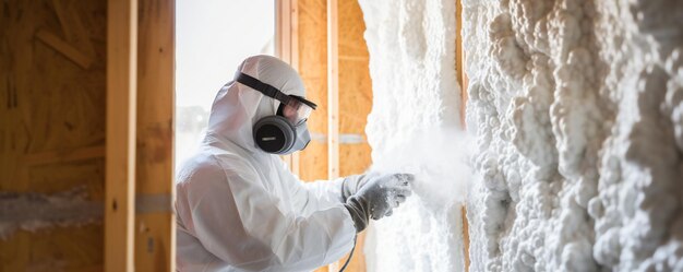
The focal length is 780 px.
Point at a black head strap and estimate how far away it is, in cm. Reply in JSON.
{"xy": [263, 87], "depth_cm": 207.2}
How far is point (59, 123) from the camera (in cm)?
151.1
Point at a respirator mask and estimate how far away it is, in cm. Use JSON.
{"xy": [282, 122], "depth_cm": 204.6}
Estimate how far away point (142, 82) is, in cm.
154.4
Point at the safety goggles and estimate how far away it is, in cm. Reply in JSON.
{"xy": [283, 97], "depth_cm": 209.2}
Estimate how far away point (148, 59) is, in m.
1.545
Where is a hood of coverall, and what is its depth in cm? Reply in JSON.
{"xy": [250, 101], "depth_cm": 206.4}
